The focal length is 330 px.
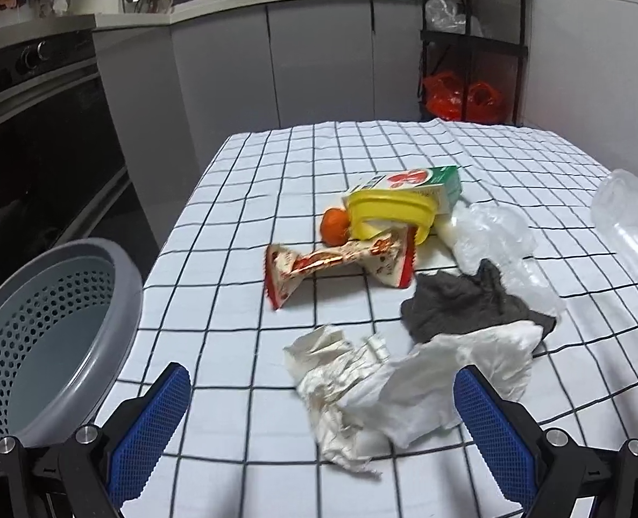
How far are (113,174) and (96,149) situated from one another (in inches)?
3.30

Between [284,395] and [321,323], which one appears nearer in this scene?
[284,395]

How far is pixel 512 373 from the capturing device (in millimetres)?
130

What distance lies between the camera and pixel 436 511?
0.117 metres

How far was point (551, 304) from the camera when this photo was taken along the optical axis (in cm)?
19.1

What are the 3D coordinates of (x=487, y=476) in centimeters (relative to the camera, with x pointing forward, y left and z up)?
(12.6, -8.7, -11.1)

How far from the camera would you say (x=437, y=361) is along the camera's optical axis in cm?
11.9

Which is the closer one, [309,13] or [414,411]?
[414,411]

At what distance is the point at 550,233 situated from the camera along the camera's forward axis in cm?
27.8

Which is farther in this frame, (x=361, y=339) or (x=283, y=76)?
(x=283, y=76)

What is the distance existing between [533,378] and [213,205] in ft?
1.151

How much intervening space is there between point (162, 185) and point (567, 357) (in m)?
1.037

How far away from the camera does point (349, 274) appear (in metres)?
0.255

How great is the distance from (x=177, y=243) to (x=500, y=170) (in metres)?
0.413

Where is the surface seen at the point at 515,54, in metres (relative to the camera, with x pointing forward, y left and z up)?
(0.656, -0.530, 0.568)

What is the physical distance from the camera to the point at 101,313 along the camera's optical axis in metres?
0.341

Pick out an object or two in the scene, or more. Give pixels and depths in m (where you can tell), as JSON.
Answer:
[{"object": "red-and-white wrapper", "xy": [340, 259], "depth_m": 0.220}, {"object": "juice carton", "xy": [409, 182], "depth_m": 0.262}, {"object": "clear plastic bag", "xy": [488, 237]}, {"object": "grey perforated basket", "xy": [48, 339], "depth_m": 0.311}, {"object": "dark grey rag", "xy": [468, 306], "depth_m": 0.170}]

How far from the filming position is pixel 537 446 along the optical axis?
0.059 metres
